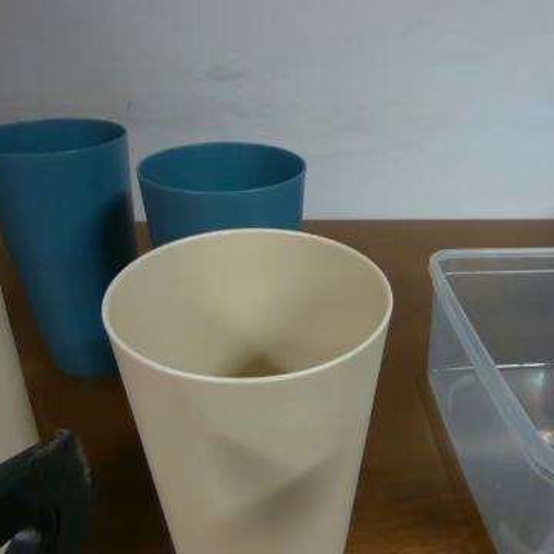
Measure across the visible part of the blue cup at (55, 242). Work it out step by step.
Actual size ≈ 17.8 cm
Endpoints: (45, 121), (67, 371)
Apparent size = √((67 − 45)² + (371 − 121)²) = 251 px
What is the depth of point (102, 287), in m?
0.34
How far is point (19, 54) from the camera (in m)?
0.52
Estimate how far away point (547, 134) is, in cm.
63.1
